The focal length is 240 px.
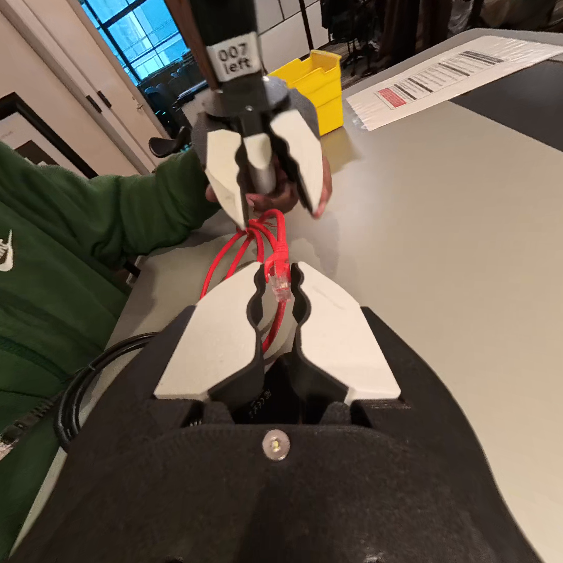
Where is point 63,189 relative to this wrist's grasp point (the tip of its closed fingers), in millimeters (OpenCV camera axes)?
(-302, -119, 184)

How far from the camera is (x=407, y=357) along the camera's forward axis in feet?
0.24

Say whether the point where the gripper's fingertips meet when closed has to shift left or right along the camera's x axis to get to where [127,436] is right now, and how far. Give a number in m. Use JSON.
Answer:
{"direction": "left", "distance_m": 0.034}

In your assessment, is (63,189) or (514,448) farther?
(63,189)

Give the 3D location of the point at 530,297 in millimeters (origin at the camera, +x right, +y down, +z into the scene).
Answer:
(180, 12, 171)

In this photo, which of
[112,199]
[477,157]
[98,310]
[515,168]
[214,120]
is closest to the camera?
[214,120]

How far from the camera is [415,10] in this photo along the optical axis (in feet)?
5.10

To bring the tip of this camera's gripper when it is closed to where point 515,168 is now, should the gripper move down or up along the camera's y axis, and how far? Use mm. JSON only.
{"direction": "up", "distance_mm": 110}

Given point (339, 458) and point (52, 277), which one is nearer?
point (339, 458)

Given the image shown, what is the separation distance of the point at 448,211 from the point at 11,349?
1.457ft

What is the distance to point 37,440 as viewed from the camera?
0.23m

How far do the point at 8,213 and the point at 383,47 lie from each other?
2516mm

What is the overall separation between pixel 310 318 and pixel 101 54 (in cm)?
449.4

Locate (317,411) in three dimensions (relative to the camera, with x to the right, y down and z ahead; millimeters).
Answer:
(26, 94, 171)

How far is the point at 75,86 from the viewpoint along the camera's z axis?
7.499 ft

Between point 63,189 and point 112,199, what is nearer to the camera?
point 63,189

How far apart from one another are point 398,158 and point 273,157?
0.717ft

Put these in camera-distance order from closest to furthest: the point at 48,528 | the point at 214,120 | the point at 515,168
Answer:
1. the point at 48,528
2. the point at 214,120
3. the point at 515,168

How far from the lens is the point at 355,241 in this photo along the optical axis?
26.9 cm

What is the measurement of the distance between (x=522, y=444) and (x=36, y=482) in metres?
0.39

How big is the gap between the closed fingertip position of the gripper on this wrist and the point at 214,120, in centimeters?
14.3

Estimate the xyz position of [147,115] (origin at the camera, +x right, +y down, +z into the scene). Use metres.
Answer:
(-1.954, -2.421, 3.448)

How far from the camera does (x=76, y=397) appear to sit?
18.6 centimetres

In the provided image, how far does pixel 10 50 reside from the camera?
1.87 m

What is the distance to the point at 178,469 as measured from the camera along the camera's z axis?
4.6 cm

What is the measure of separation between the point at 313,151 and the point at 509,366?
192mm

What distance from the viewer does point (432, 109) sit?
15.06 inches
